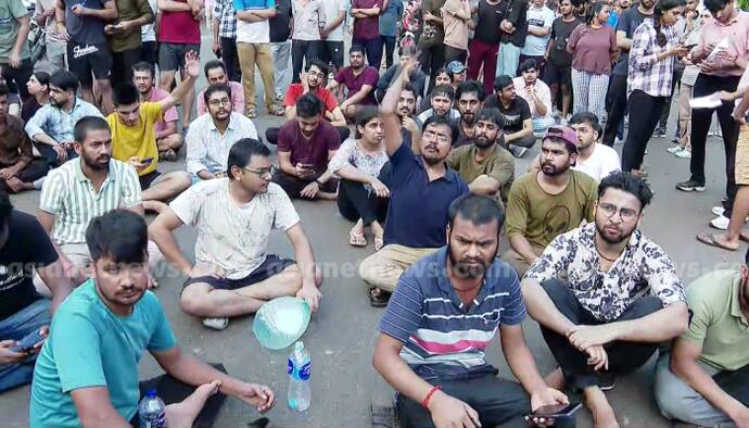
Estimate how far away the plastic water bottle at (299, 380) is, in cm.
320.5
